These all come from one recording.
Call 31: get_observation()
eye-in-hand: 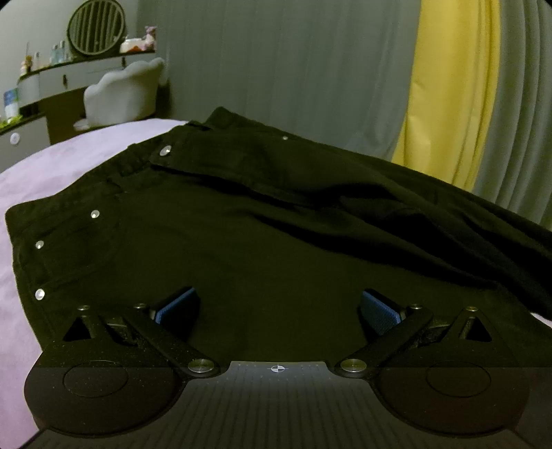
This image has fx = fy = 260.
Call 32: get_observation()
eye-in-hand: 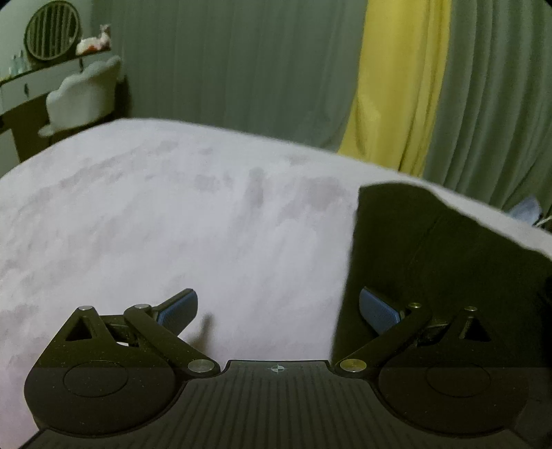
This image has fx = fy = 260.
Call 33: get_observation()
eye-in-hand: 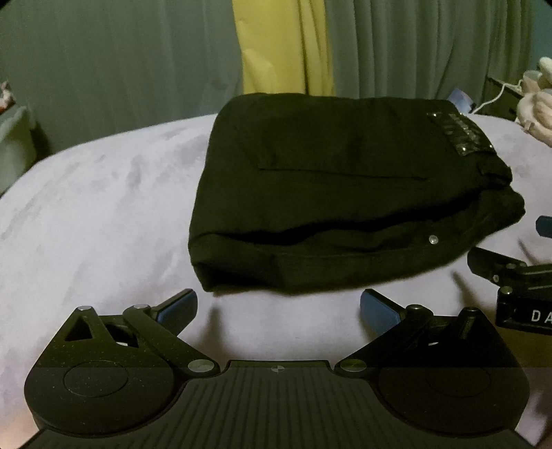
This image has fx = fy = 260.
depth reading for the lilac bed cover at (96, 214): 26 cm.
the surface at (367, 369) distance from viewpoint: 6 cm.
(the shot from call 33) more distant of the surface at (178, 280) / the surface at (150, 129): The surface at (150, 129).
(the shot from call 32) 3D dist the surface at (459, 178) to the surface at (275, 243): 110 cm.
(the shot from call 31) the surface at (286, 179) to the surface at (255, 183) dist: 3 cm.
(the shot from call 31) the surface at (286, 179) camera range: 21 cm.
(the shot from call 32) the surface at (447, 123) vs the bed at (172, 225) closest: The bed at (172, 225).
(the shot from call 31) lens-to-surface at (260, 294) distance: 14 cm.
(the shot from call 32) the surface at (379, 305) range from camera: 12 cm.
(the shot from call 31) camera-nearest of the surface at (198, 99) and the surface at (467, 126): The surface at (467, 126).
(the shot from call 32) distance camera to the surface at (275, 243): 25 cm.
